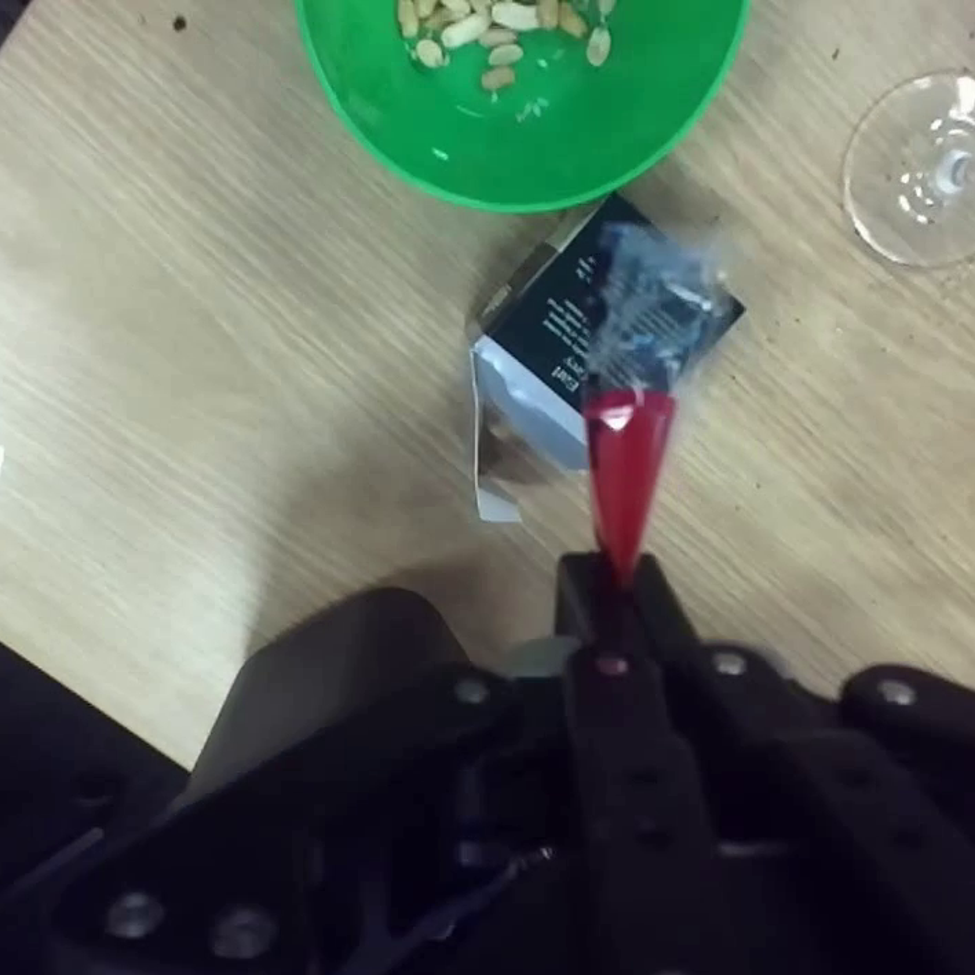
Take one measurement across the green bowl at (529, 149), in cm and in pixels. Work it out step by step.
Physical span ≈ 13.3 cm
Opposite edges: (332, 106), (707, 106)
Apparent span = 707 - 332 = 375 px
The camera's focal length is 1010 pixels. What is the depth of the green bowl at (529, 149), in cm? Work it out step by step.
Depth = focal length * physical span / apparent span = 1010 * 13.3 / 375 = 35.8 cm
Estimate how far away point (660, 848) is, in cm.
8.7
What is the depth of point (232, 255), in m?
0.429
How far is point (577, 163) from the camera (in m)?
0.381
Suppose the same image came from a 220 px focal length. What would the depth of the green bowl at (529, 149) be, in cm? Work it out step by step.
Depth = focal length * physical span / apparent span = 220 * 13.3 / 375 = 7.8 cm
